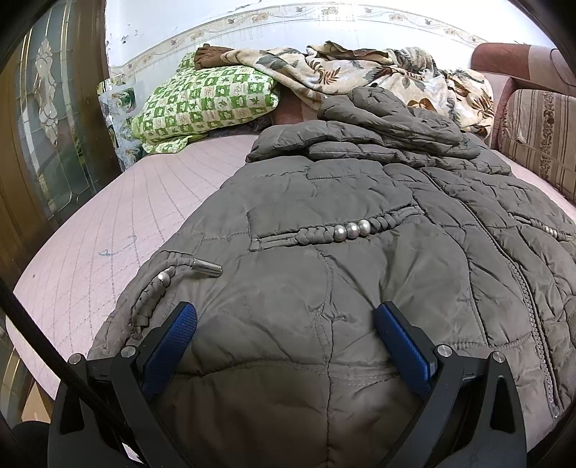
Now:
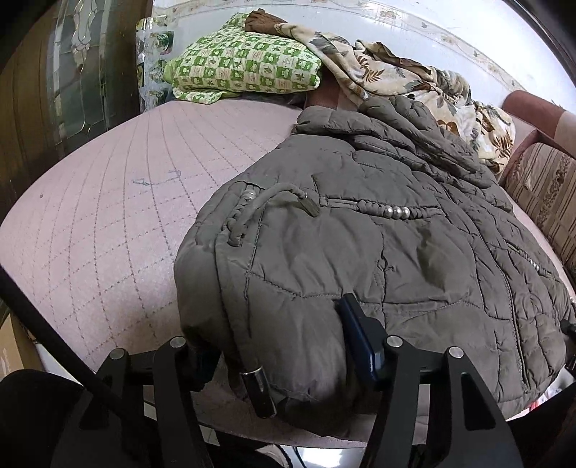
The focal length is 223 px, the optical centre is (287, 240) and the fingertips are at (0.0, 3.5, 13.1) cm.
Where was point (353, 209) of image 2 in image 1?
[290, 244]
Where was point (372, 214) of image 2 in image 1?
[318, 242]
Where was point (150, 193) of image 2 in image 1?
[110, 263]
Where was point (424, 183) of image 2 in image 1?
[397, 175]
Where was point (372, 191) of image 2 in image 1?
[318, 212]
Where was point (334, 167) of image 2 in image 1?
[275, 195]
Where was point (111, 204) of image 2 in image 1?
[81, 280]
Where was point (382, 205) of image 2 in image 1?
[331, 226]
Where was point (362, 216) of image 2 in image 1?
[301, 251]
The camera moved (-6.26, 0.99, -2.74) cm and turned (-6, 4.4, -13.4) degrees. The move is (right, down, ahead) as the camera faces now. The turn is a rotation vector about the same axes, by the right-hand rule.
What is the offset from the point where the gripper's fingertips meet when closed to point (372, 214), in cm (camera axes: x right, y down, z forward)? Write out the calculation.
Same point in image 1: (318, 242)
Lens distortion: too large to triangulate
Depth ~ 17.4 cm
Right of the camera ~ 7.1 cm
Down from the camera ~ -2.2 cm
Offset = (right, down, depth) - fingertips = (7.1, -2.2, 17.4) - (0.0, 3.5, 13.1) = (7.1, -5.7, 4.3) cm
Between the fingers? no
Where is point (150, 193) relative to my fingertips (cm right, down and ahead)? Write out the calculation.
Same point in image 1: (110, 263)
Lens distortion: too large to triangulate
Depth ~ 19.6 cm
Right of the camera ~ -14.2 cm
Down from the camera ~ -4.9 cm
Offset = (right, down, depth) - fingertips = (-14.2, -4.9, 19.6) - (0.0, 3.5, 13.1) = (-14.2, -8.4, 6.5) cm
Between the fingers? no
